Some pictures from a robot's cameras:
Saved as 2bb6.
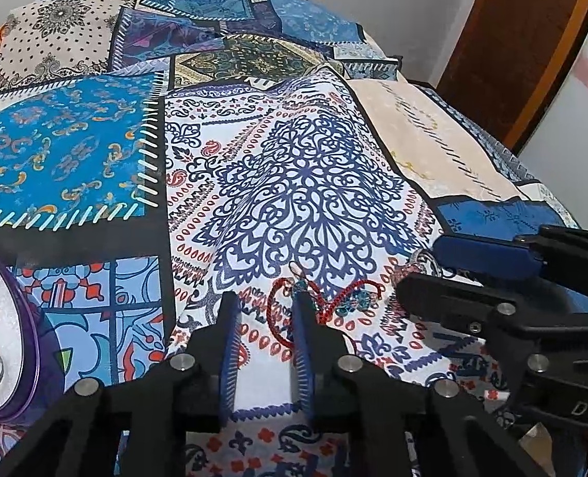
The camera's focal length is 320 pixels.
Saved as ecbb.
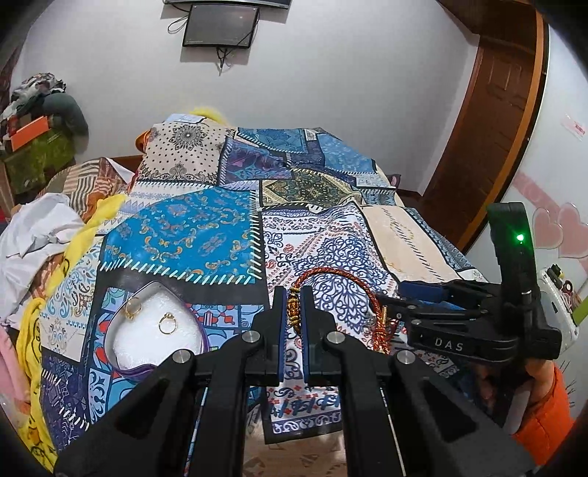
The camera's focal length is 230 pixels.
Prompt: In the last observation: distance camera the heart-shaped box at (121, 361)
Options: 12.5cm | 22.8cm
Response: 12.5cm

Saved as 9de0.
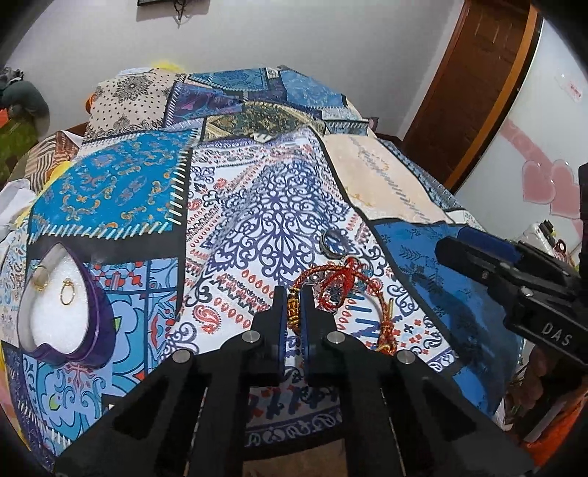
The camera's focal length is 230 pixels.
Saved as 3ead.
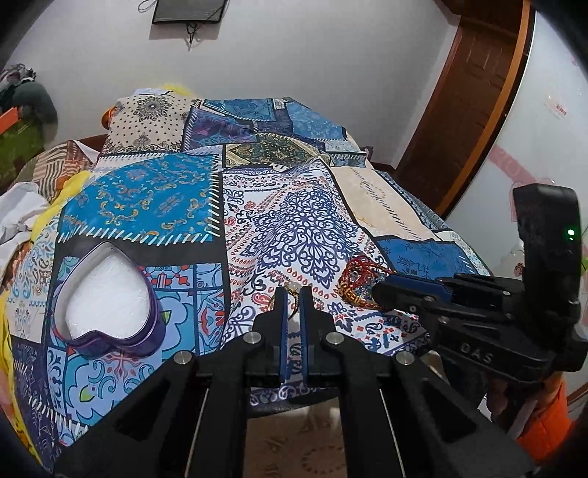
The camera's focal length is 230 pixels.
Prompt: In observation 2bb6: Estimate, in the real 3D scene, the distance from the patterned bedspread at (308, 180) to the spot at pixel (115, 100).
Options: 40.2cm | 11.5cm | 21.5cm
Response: 21.5cm

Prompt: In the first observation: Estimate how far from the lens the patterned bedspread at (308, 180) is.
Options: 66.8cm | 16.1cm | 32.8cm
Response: 16.1cm

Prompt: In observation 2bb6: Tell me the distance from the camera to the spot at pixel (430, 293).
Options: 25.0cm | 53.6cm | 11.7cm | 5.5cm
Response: 11.7cm

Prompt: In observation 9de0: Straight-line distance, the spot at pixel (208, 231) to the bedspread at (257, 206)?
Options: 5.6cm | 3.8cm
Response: 5.6cm

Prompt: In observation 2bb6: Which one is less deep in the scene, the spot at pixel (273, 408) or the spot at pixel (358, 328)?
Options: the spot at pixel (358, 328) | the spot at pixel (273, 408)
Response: the spot at pixel (273, 408)

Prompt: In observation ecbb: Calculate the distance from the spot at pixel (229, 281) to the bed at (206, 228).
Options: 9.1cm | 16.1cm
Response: 9.1cm

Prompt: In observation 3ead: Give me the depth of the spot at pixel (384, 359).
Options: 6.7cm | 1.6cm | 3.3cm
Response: 6.7cm

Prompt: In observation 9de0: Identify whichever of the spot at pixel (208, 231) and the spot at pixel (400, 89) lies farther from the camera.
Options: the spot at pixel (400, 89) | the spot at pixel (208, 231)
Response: the spot at pixel (400, 89)

